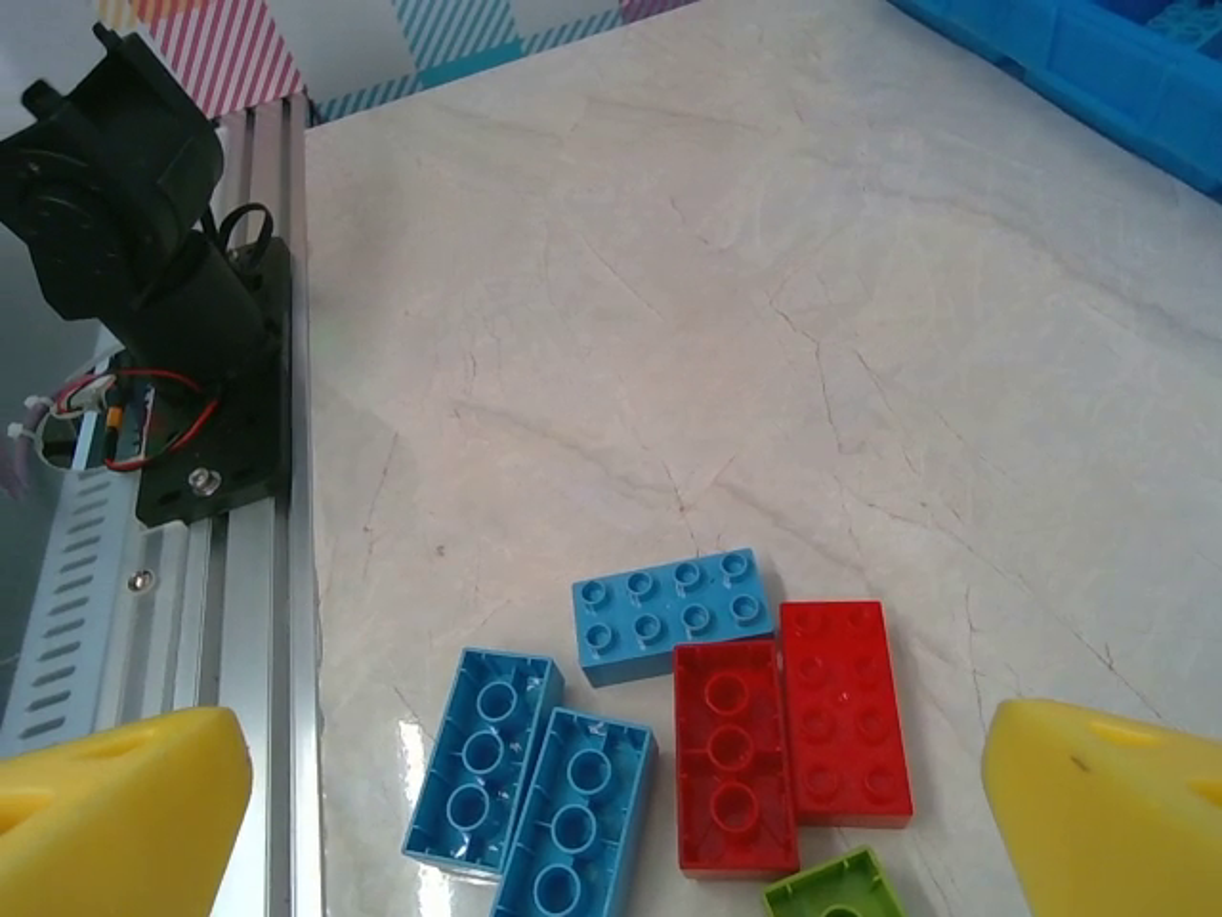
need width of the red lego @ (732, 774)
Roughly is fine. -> I'd estimate 3 centimeters.
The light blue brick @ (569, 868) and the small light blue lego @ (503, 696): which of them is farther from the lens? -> The small light blue lego, I'd say.
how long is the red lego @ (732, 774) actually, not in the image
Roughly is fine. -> Best guess, 6 centimeters.
